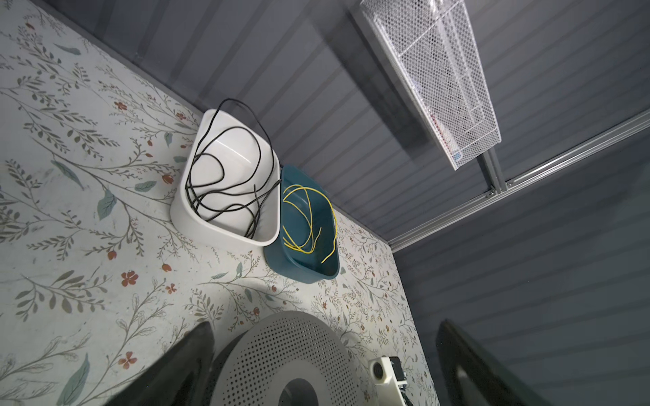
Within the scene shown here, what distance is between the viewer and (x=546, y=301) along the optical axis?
648mm

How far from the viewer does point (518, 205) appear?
2.577 feet

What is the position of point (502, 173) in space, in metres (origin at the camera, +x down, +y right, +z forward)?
(-0.097, 0.603, 0.777)

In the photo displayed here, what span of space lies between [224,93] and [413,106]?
1.453 ft

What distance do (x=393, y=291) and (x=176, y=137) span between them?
0.739 meters

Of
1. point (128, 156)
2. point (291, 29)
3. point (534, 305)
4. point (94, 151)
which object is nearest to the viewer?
point (94, 151)

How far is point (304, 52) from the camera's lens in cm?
45.4

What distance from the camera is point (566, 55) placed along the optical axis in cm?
51.0

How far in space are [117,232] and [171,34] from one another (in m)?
0.346

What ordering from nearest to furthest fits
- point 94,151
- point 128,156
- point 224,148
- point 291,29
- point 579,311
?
point 94,151 < point 128,156 < point 291,29 < point 224,148 < point 579,311

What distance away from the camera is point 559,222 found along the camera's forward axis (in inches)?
27.44

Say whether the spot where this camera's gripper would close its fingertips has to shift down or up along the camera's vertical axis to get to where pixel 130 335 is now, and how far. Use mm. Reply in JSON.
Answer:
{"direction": "down", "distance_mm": 80}

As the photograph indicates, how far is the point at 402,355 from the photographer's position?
0.637 meters

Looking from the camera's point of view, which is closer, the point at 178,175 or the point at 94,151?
the point at 94,151

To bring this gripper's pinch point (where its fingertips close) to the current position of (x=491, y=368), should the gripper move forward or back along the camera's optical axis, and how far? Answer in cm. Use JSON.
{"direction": "back", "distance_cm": 2.7}

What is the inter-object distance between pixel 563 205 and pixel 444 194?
33.1 centimetres

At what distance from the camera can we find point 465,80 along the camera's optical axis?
1.307ft

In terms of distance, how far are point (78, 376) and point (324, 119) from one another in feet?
1.778

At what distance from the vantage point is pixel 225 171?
45.7 centimetres

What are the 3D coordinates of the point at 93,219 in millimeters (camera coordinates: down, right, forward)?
(17, -268, 263)

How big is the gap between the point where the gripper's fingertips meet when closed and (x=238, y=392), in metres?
0.208

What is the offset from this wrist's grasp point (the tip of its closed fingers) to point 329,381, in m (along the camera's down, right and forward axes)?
(0.163, 0.006, 0.198)

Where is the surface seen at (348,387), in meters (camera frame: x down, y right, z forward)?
(0.231, 0.031, 0.306)

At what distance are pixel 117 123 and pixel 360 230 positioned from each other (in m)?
0.675

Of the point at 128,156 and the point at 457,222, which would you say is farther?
the point at 457,222

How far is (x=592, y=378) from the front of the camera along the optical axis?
1.785 ft

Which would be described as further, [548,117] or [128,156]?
[548,117]
